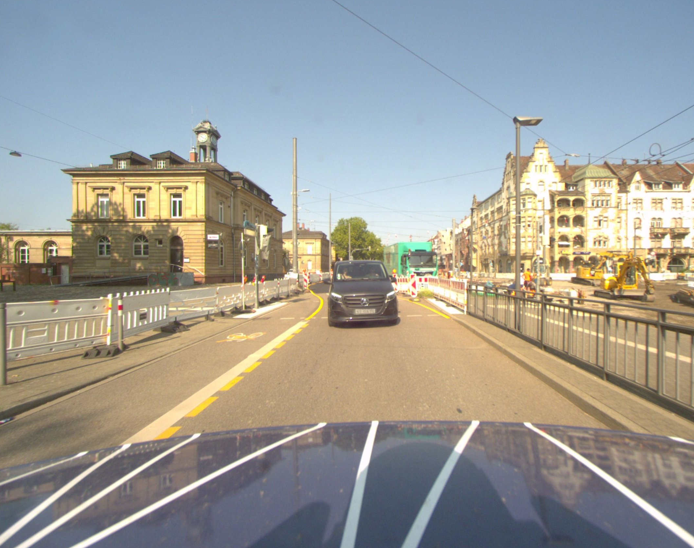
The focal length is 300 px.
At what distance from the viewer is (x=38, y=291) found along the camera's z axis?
24.1 m

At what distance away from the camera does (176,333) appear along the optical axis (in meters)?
8.24

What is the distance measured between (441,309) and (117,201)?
31152 mm

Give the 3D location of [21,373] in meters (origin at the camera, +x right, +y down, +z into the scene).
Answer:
(-5.43, 1.67, 5.60)

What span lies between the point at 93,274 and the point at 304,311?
26825 millimetres

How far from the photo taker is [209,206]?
28.7 metres

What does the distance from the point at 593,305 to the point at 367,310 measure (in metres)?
15.5

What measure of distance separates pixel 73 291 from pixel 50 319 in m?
23.5

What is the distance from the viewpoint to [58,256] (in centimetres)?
3563

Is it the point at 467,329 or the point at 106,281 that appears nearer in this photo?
the point at 467,329

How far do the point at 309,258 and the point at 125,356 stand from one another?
6975 cm

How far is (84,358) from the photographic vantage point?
21.1 ft

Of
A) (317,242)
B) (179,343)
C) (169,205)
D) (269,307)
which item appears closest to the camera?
(179,343)

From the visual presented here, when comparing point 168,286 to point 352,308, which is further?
point 168,286

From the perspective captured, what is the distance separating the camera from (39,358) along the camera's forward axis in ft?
18.1

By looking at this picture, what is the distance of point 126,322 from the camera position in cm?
695

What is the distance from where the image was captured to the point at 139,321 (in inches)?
279

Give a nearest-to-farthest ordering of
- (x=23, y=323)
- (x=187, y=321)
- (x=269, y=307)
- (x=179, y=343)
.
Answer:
(x=23, y=323) < (x=179, y=343) < (x=187, y=321) < (x=269, y=307)

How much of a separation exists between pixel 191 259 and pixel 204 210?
4.53 metres

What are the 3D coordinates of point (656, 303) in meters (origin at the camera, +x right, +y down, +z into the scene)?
(19.04, 1.78, 16.37)

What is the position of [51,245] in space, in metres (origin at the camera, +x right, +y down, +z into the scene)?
(-32.34, -3.12, 36.32)

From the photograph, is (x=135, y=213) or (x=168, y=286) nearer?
(x=168, y=286)

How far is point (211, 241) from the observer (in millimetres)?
28085
